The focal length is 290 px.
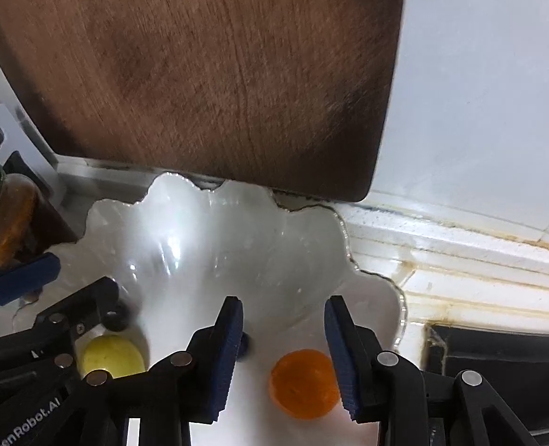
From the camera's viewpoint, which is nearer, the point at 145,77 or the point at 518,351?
the point at 145,77

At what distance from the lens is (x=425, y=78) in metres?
0.108

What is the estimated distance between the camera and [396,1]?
0.060 m

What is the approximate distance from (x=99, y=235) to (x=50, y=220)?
58 millimetres

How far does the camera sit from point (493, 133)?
0.114 meters

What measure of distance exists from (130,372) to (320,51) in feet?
0.686

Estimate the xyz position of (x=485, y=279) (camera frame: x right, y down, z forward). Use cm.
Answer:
(17.7, 4.8, 19.4)

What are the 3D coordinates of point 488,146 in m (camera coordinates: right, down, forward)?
(0.115, -0.042, 0.122)

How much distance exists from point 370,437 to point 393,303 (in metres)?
0.080

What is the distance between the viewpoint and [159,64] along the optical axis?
106 millimetres

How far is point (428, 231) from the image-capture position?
0.613 feet

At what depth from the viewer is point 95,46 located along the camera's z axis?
10.2 cm

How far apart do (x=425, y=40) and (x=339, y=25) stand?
0.160ft

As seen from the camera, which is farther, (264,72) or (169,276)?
(169,276)

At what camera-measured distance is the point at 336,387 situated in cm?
14.0

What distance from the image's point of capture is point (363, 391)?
0.218 feet

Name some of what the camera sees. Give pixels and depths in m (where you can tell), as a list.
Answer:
- berry (242, 343)
- large wooden cutting board (194, 43): 0.094 m
- white scalloped bowl (166, 232): 0.214 m
- orange fruit (303, 384): 0.141 m
- yellow-green fruit (112, 357): 0.157 m

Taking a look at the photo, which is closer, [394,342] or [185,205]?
[394,342]
